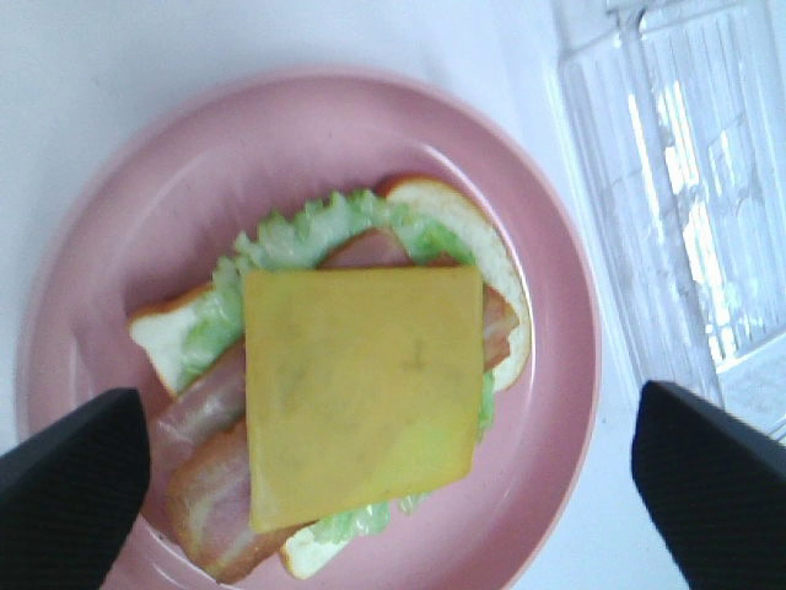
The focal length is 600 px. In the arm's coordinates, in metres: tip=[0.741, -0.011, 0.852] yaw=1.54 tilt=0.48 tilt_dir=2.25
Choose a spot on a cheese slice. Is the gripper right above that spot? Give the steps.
Cheese slice: pixel (364, 359)
Going straight down, the gripper lands at: (294, 351)
Error right in the image ~ 0.024 m
Error up in the image ~ -0.004 m
Image right, in the arm's axes = (cos(yaw), sin(yaw)) = (cos(1.54), sin(1.54)) = (0.031, 1.000)
Image up, in the arm's axes = (-sin(yaw), cos(yaw)) = (-1.000, 0.031)
Move = error right * image right + error up * image up = 0.024 * (0.031, 1.000) + (-0.004) * (-1.000, 0.031) = (0.005, 0.024) m
Goal = tip + move = (0.741, -0.011) + (0.005, 0.024) = (0.746, 0.013) m
Length of the move = sqrt(0.005**2 + 0.024**2) = 0.025 m
Lined up (within 0.02 m)? 0.025 >= 0.02, so no
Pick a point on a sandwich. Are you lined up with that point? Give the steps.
Sandwich: pixel (410, 221)
Going straight down, the gripper lands at: (294, 351)
Error right in the image ~ 0.044 m
Error up in the image ~ 0.042 m
Image right, in the arm's axes = (cos(yaw), sin(yaw)) = (cos(1.54), sin(1.54)) = (0.031, 1.000)
Image up, in the arm's axes = (-sin(yaw), cos(yaw)) = (-1.000, 0.031)
Move = error right * image right + error up * image up = 0.044 * (0.031, 1.000) + 0.042 * (-1.000, 0.031) = (-0.041, 0.045) m
Goal = tip + move = (0.741, -0.011) + (-0.041, 0.045) = (0.700, 0.034) m
Length of the move = sqrt((-0.041)**2 + 0.045**2) = 0.061 m
Lined up (within 0.02 m)? 0.061 >= 0.02, so no
